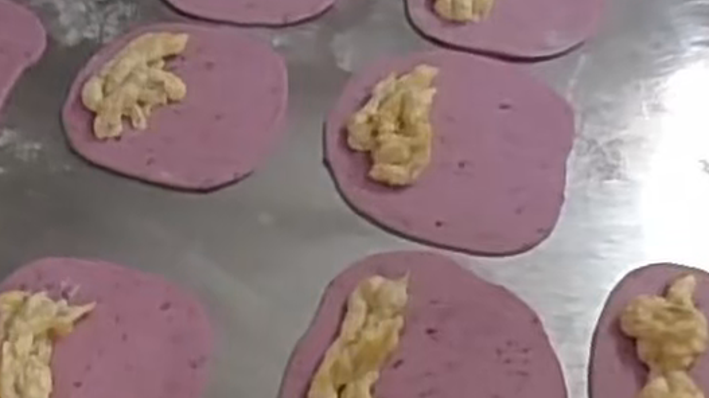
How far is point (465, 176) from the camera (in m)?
0.56
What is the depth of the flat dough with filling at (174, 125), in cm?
60.0
